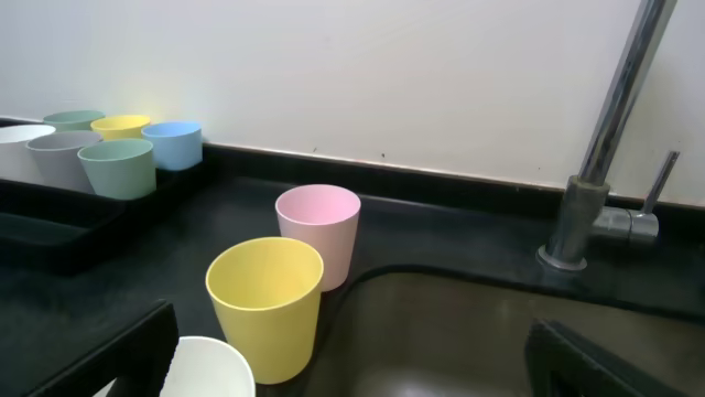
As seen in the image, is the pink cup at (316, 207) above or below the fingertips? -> above
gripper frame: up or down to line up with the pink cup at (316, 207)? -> down
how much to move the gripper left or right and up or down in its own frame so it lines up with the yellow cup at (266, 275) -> left by 7.0 centimetres, then down by 11.2 centimetres
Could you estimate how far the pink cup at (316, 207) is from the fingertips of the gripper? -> about 26.5 centimetres
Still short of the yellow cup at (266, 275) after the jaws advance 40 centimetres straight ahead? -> no
